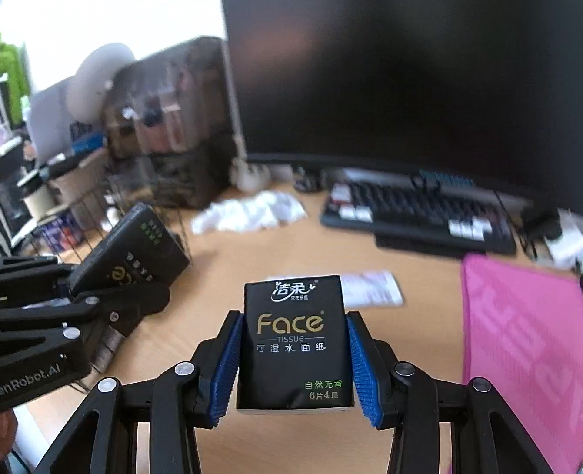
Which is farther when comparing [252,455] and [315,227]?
[315,227]

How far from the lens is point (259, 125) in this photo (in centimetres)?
35.3

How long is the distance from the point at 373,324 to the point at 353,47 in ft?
1.028

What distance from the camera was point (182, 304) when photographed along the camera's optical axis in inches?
12.53

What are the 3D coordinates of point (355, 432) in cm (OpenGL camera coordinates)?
(5.4, -16.2, -17.6)

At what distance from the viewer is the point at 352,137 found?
1.048 ft

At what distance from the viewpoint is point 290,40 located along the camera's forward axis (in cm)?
26.4

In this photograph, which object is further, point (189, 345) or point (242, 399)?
point (189, 345)

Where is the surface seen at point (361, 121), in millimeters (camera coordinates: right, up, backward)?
(85, 143, -302)

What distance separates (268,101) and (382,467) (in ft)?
1.379

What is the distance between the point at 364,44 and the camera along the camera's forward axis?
240 millimetres

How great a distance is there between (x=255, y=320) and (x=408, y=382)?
0.070 metres

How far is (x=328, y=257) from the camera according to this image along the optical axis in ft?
1.194

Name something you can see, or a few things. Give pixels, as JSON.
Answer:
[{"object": "pink desk mat", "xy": [541, 348]}]

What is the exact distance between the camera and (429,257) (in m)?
0.341

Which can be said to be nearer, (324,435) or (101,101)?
(324,435)

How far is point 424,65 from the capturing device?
230mm

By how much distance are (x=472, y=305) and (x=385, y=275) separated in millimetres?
118
